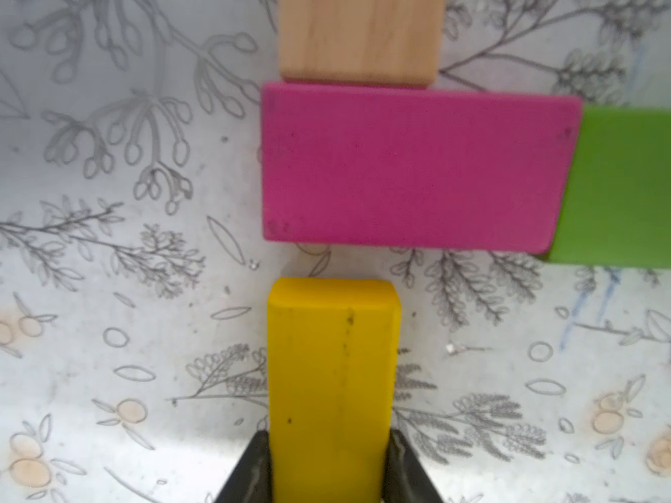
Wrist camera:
> How far back from the lens is the spot at (444, 38)?
7.5 centimetres from the camera.
> How far back from the lens is the spot at (347, 234)?
7.0 centimetres from the camera.
> How far back from the lens is the spot at (488, 201)?
6.9 centimetres from the camera.
> How far back from the lens is the spot at (280, 464)?
8.4 centimetres from the camera.
> How far back from the lens is the spot at (616, 192)?
6.9 centimetres from the camera.
